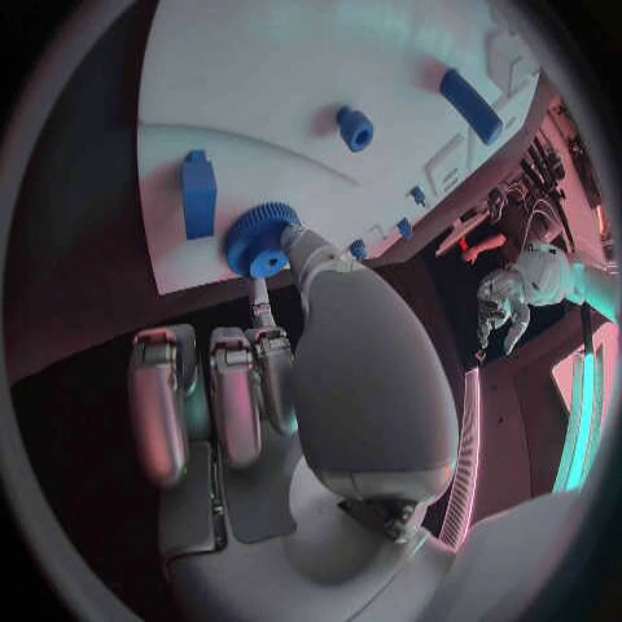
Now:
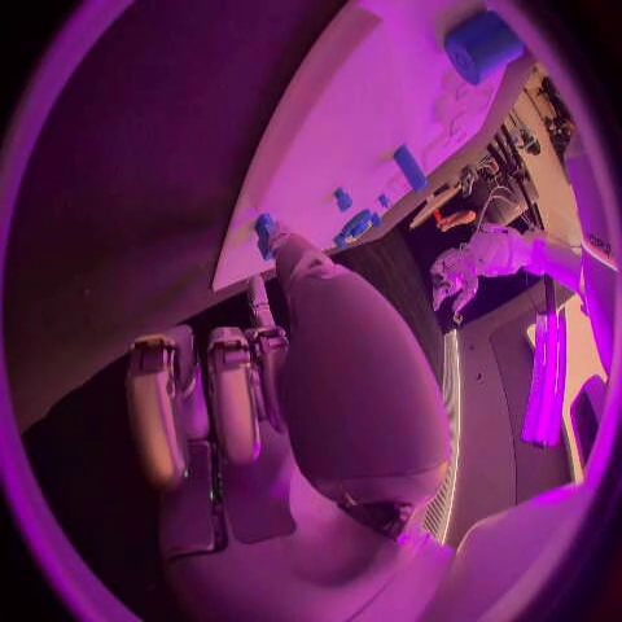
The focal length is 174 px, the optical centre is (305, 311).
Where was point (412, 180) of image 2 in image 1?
[477, 120]
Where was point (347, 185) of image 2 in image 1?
[365, 118]
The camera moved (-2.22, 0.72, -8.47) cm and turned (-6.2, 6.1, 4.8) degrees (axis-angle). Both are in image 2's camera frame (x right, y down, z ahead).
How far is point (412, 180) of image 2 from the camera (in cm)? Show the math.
In image 1: (477, 120)
Lens distortion: too large to triangulate
Depth ≈ 12.5 cm
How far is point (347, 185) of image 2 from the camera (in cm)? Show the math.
In image 1: (365, 118)
Lens distortion: too large to triangulate
Depth ≈ 14.1 cm
